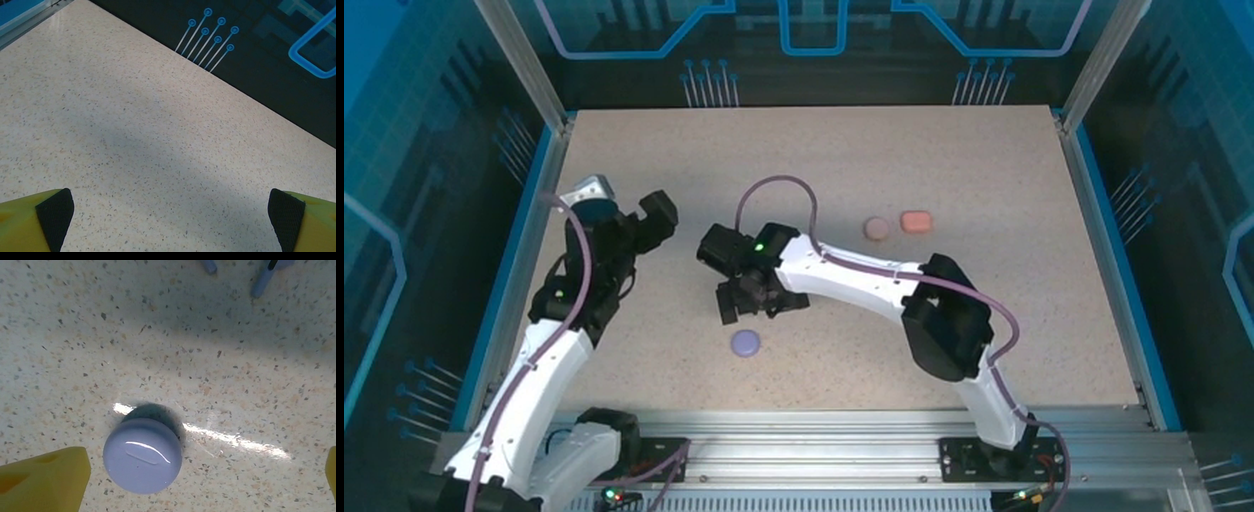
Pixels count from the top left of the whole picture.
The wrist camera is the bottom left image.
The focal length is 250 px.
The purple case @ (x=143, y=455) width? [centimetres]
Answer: Approx. 4.8 cm.
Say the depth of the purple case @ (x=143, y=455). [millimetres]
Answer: Approx. 147 mm.
